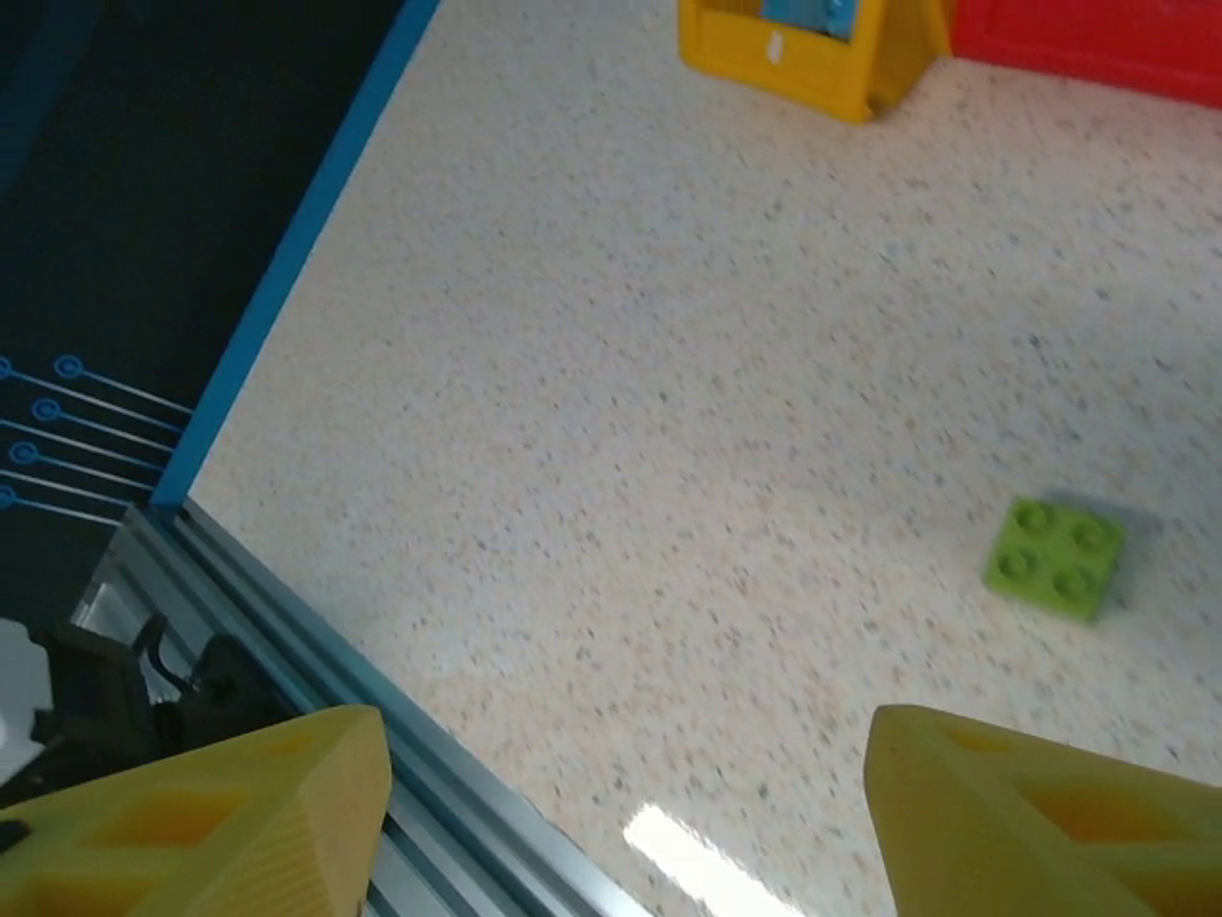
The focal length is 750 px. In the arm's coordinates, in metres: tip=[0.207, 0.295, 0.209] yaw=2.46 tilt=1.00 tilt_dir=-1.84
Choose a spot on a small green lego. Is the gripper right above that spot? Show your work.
Small green lego: pixel (1056, 556)
Spot straight below the gripper: (944, 774)
Error right in the picture ≈ 0.048 m
Error up in the picture ≈ 0.060 m
Picture right, in the arm's axes = (cos(yaw), sin(yaw)) = (cos(2.46), sin(2.46)) = (-0.777, 0.630)
Picture up, in the arm's axes = (-sin(yaw), cos(yaw)) = (-0.630, -0.777)
Move = error right × picture right + error up × picture up = 0.048 × (-0.777, 0.630) + 0.060 × (-0.630, -0.777) = (-0.075, -0.016) m
Target = tip + move = (0.207, 0.295) + (-0.075, -0.016) = (0.132, 0.279) m
Length of the move = √((-0.075)² + (-0.016)²) = 0.077 m
Lined up (within 0.02 m)? 0.077 ≥ 0.02, so no
